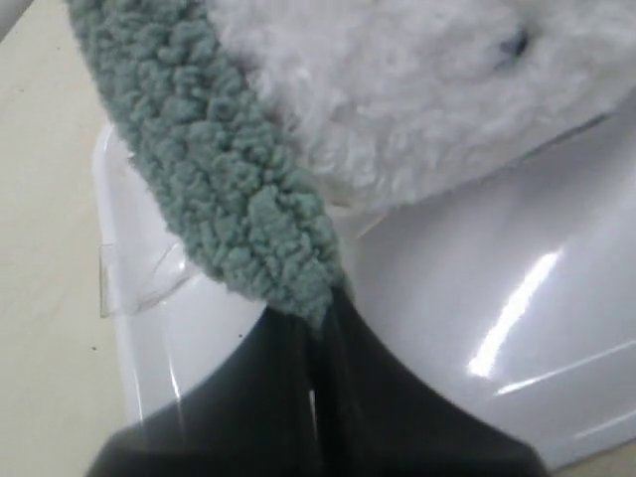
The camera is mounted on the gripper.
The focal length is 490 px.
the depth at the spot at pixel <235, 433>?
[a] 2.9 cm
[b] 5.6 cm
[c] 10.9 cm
[b] 5.6 cm
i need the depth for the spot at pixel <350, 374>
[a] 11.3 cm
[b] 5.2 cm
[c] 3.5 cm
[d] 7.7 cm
[d] 7.7 cm
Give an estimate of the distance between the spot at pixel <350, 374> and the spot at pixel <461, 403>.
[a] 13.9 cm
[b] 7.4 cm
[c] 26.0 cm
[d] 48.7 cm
[b] 7.4 cm
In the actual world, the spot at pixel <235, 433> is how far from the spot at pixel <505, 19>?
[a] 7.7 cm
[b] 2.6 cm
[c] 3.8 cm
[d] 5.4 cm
[a] 7.7 cm
